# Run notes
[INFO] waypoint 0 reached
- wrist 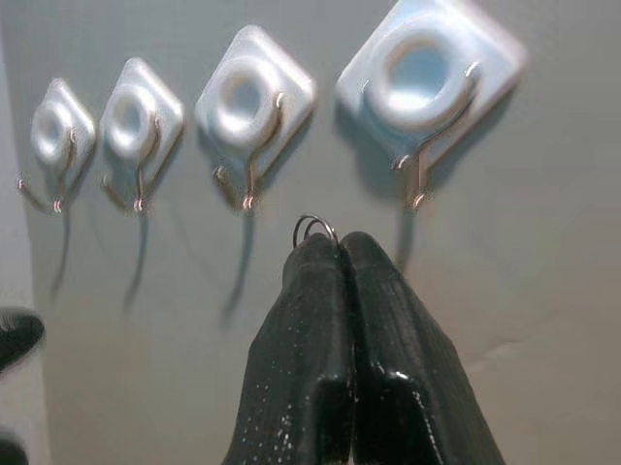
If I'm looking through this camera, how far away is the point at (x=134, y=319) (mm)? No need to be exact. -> 199 millimetres
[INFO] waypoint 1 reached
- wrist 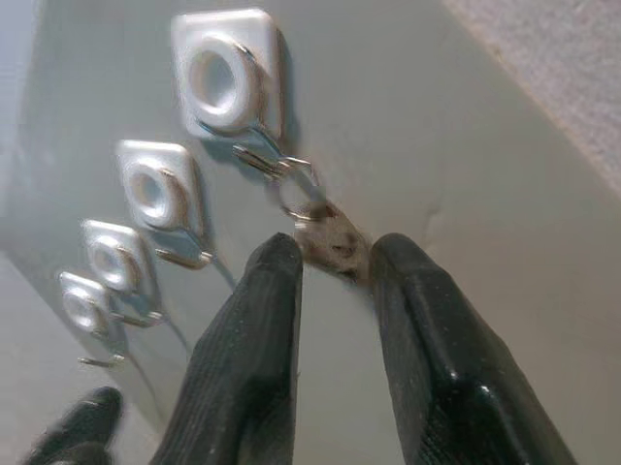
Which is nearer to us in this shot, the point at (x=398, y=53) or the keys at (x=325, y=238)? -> the point at (x=398, y=53)
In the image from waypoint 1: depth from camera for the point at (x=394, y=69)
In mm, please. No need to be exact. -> 106 millimetres
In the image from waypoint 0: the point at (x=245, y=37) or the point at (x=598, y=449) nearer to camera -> the point at (x=598, y=449)
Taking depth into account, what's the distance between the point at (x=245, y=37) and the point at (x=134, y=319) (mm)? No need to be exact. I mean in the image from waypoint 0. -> 145 millimetres
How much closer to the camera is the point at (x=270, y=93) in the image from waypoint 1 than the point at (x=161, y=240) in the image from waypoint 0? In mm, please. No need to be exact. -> 57 millimetres
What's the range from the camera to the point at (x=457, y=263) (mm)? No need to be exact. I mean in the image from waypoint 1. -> 115 millimetres
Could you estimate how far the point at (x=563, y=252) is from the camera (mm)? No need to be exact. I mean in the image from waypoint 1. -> 100 millimetres
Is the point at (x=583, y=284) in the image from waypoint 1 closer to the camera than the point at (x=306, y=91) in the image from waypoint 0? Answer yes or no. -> yes
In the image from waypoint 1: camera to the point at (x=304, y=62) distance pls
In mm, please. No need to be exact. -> 119 millimetres
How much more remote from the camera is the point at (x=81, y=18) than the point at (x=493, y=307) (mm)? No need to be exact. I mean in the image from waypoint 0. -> 73 millimetres
